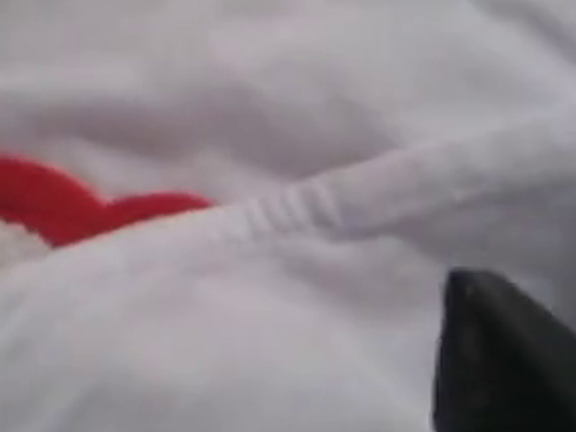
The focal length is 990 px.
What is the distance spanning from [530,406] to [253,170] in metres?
0.082

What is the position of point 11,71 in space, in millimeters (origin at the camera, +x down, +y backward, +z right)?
(-25, -171, -49)

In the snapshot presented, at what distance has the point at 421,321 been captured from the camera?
0.163 metres

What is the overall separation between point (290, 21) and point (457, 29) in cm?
2.7

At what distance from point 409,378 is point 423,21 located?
56 mm

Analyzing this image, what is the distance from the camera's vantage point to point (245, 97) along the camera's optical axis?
0.167m

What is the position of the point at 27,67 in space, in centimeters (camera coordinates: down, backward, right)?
(-2.6, -17.1, -4.6)

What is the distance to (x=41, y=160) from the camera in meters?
0.173

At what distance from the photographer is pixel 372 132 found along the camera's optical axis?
164 mm

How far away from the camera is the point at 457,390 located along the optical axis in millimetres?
113

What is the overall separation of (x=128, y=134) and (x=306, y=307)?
0.137 feet

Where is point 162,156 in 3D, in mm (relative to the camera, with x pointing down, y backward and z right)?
(-10, -171, -22)

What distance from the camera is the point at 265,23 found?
0.165m

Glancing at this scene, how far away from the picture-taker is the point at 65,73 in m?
0.170

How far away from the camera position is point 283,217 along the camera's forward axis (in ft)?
0.531

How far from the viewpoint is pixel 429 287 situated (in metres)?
0.160
